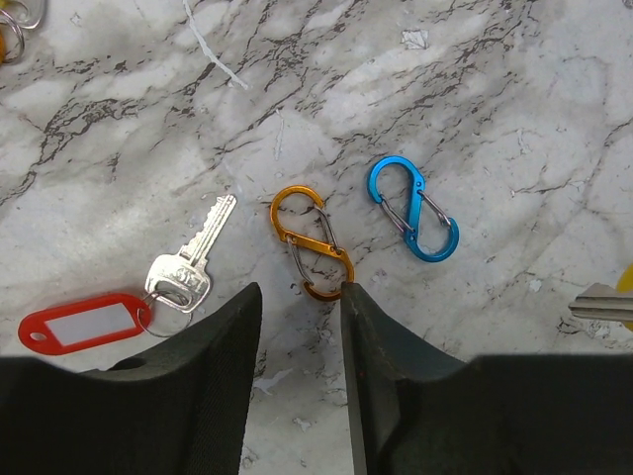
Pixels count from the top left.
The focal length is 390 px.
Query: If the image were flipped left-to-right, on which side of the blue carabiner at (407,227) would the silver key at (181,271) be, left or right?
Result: Right.
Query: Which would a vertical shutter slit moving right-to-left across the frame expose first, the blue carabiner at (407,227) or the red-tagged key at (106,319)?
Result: The blue carabiner.
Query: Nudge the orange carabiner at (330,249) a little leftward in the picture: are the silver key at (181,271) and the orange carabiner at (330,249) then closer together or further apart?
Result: Closer together.
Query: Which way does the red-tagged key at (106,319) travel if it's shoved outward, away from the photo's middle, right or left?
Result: Left.
